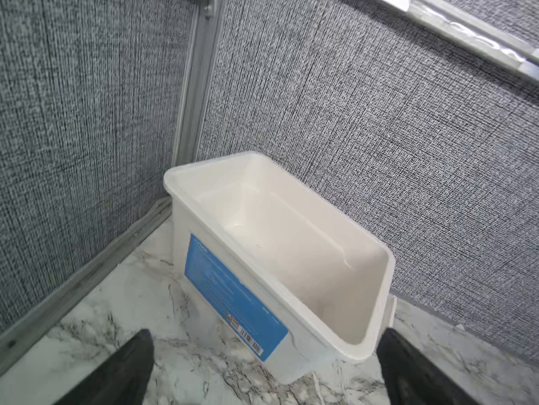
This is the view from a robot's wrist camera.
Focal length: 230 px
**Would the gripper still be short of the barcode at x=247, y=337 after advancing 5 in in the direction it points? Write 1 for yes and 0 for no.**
1

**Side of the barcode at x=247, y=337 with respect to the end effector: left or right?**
left

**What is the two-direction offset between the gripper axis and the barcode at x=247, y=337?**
left 0.9 in and down 8.7 in

